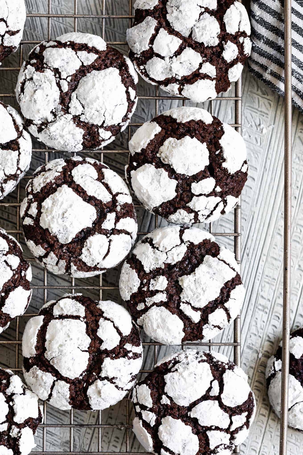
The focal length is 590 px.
1. need width of the round cookie near x=181, y=286
Options: 5.7 centimetres | 10.4 centimetres | 3.1 centimetres | 19.1 centimetres
5.7 centimetres
2. please estimate depth for the round cookie near x=181, y=286
Options: 8.6 centimetres | 15.3 centimetres | 27.0 centimetres | 4.9 centimetres
27.0 centimetres
